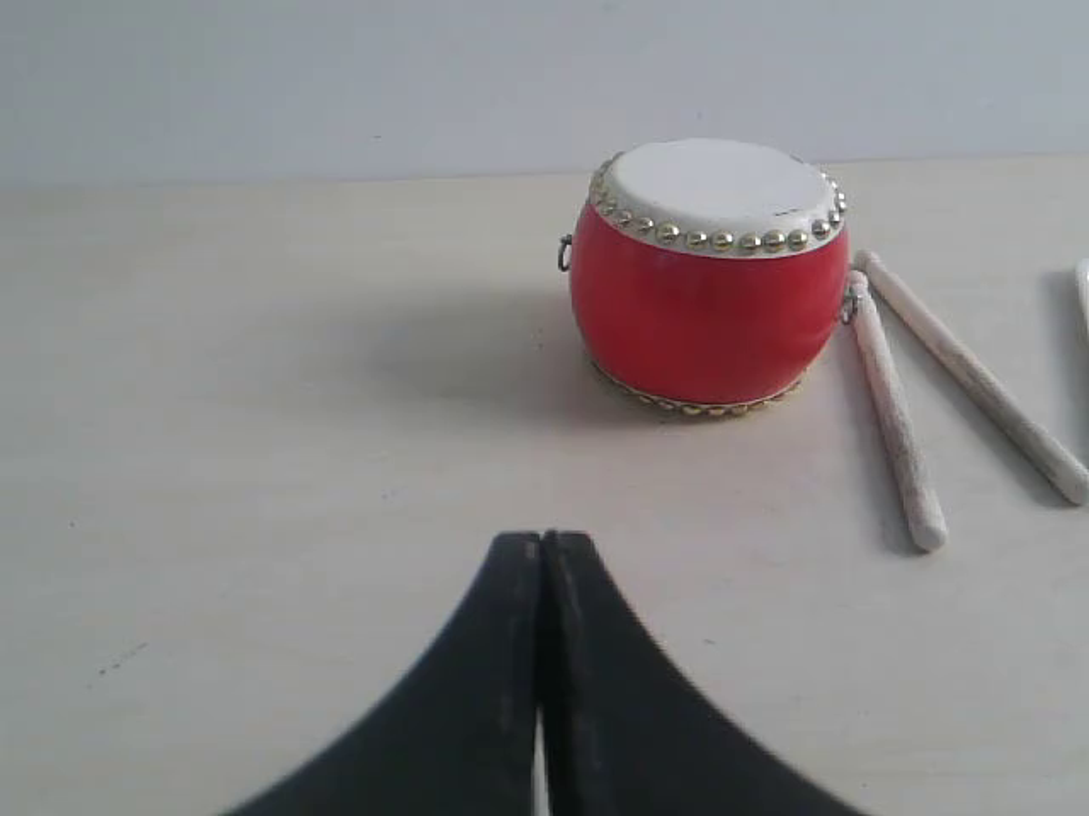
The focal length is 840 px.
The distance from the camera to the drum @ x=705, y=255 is 0.366 m.
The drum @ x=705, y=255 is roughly 0.132 m across.
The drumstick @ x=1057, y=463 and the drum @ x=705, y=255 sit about 0.190 m from each other.
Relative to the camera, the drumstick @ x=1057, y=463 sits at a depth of 0.388 m.
